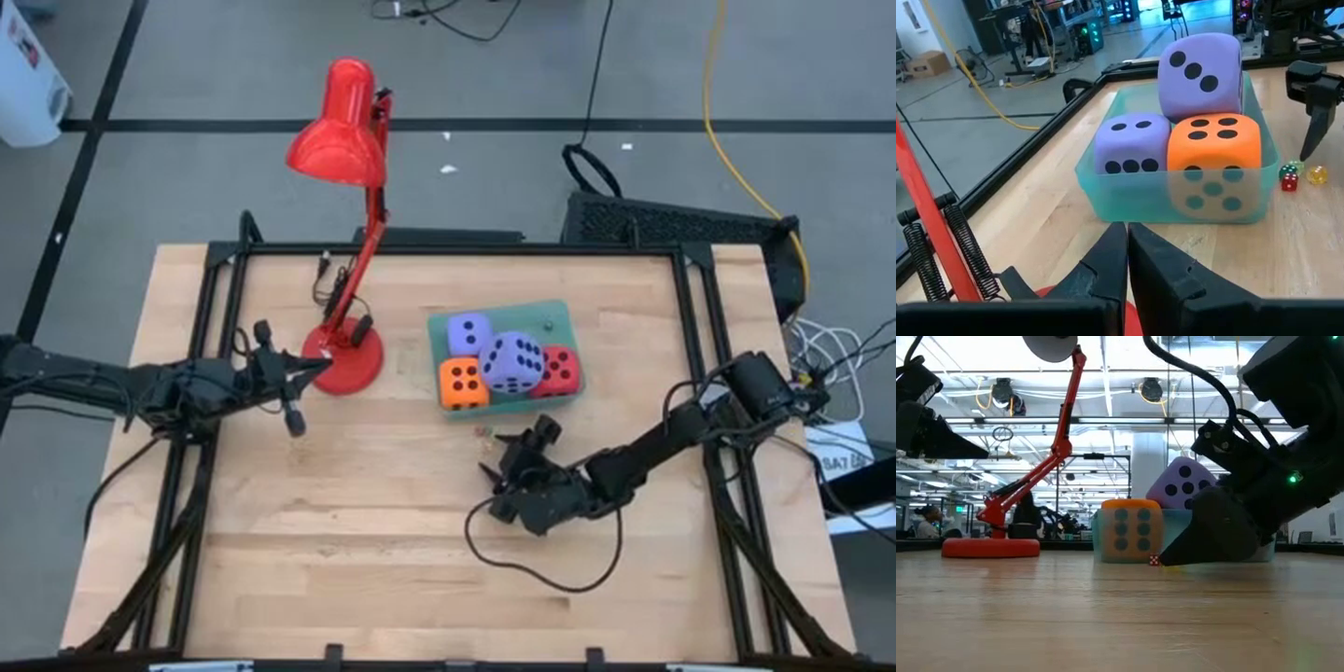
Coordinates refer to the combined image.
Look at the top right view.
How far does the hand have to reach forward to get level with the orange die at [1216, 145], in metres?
Around 0.166 m

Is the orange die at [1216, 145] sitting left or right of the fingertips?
Right

